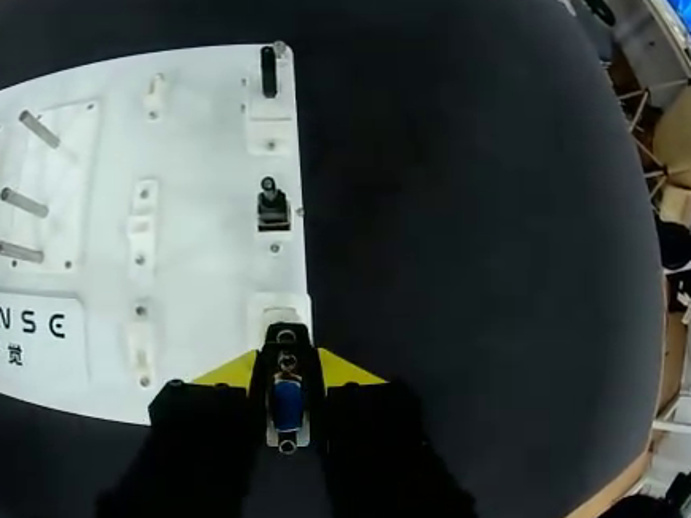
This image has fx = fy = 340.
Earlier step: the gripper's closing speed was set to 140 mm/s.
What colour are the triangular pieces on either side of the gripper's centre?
They are yellow.

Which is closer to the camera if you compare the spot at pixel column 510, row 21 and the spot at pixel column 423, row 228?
The spot at pixel column 423, row 228 is closest.

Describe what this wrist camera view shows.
A gripper with dark jaws and yellow parts is positioned at the edge of a white board resting on a dark surface. The board carries metal pegs, white fixtures and small black parts, along with some printed lettering. A cluttered area is visible beyond the surface on the right.

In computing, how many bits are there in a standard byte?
Eight bits

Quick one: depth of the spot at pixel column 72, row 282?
About 15.5 cm from the camera.

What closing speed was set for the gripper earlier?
140 mm/s

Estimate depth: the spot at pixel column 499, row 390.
21.0 cm or so.

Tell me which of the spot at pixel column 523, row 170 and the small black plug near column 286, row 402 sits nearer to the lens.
The small black plug near column 286, row 402, by the look of it.

